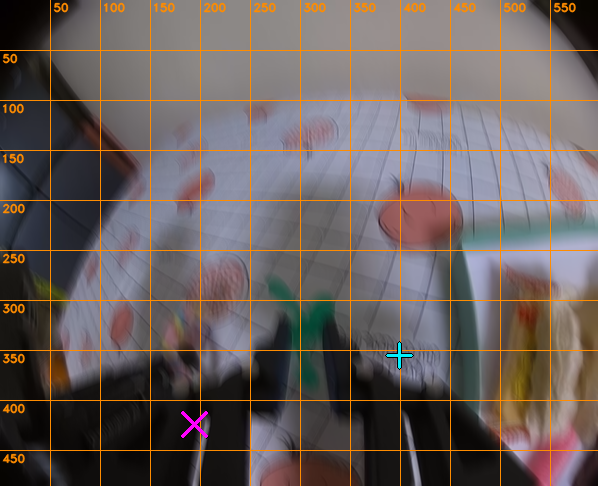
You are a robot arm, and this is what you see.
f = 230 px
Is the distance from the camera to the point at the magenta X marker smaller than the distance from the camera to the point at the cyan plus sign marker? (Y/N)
Y
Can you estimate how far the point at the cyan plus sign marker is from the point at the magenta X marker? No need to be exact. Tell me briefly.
Somewhere around 13cm.
